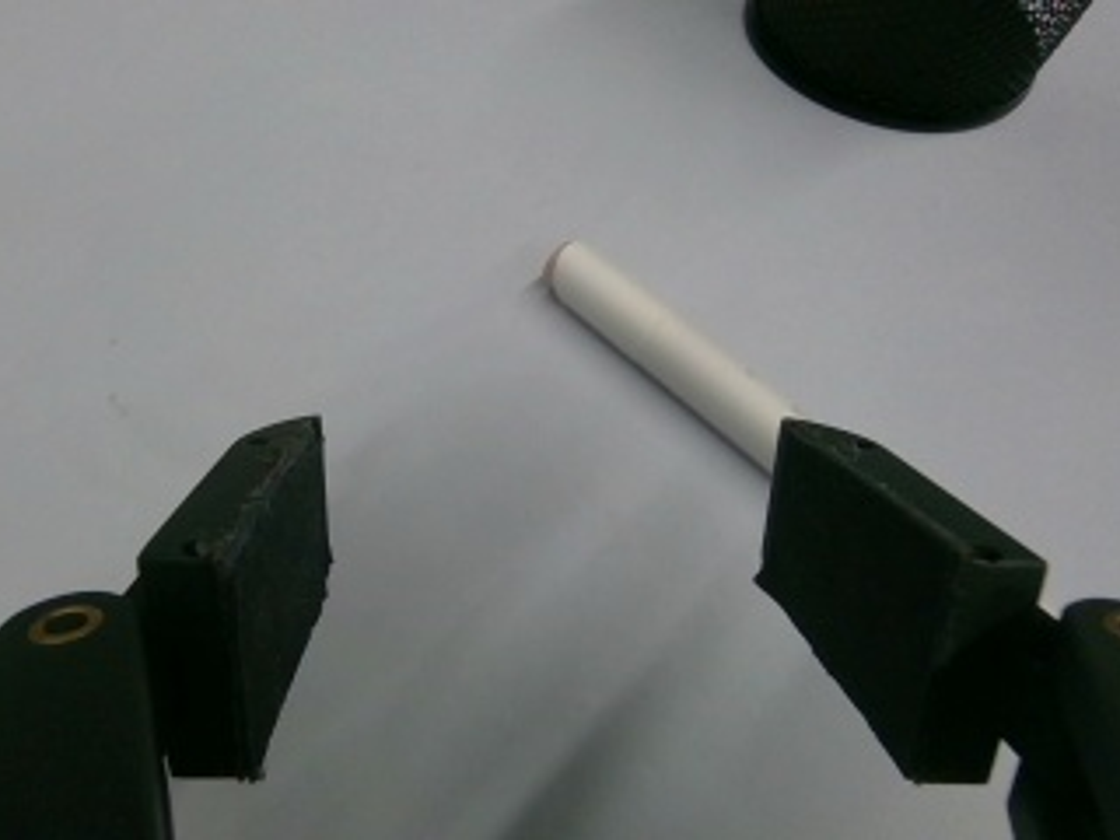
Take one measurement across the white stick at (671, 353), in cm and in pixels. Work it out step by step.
True size ≈ 1.3 cm
Edge pixels: (652, 376), (692, 328)
Apparent size = √((692 - 652)² + (376 - 328)²) = 62 px
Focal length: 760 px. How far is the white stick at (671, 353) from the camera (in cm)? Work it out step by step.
Distance = focal length × true size / apparent size = 760 × 1.3 / 62 = 15.9 cm
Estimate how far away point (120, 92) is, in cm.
20.4
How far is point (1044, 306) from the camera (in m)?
0.177
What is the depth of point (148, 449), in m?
0.151
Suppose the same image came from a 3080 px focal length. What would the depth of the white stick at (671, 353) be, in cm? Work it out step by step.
Distance = focal length × true size / apparent size = 3080 × 1.3 / 62 = 64.6 cm
